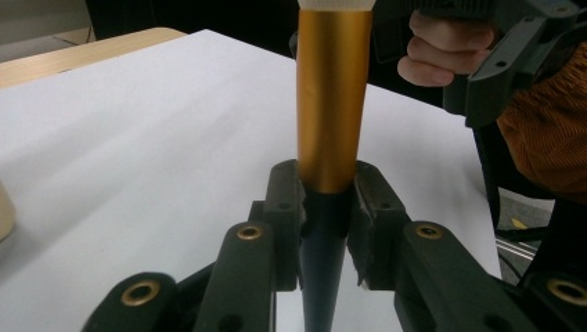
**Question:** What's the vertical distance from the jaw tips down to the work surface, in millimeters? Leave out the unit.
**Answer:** 112

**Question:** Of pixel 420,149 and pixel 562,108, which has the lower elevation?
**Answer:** pixel 420,149

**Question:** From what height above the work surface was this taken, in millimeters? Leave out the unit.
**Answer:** 187

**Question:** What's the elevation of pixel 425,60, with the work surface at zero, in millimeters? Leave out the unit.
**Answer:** 133

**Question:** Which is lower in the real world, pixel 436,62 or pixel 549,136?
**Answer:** pixel 549,136

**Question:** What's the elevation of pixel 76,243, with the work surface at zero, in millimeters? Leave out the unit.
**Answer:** 0

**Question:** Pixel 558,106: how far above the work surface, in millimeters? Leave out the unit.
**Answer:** 116

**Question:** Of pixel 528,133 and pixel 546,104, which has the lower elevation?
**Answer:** pixel 528,133

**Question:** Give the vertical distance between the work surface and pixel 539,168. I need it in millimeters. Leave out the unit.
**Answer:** 61

